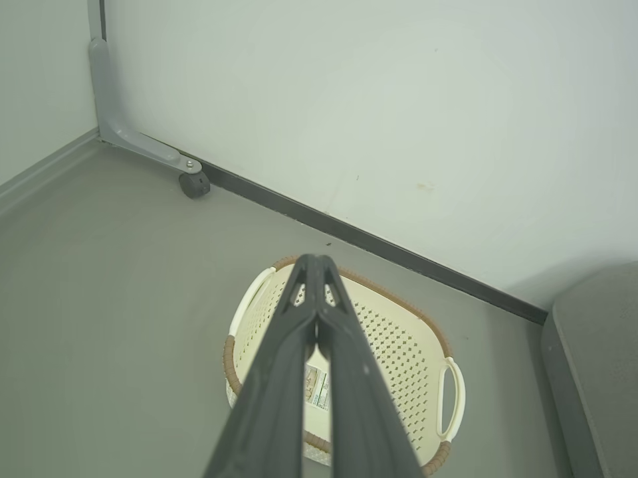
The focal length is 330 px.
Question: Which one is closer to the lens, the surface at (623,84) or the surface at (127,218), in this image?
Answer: The surface at (623,84).

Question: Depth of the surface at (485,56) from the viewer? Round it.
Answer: Approximately 50cm.

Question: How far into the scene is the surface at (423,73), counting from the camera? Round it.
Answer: Approximately 53cm.

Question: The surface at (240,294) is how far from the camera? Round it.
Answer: Approximately 60cm.

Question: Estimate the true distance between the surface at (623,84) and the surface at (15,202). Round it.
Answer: Approximately 101cm.

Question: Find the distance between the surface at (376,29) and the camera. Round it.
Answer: Approximately 51cm.

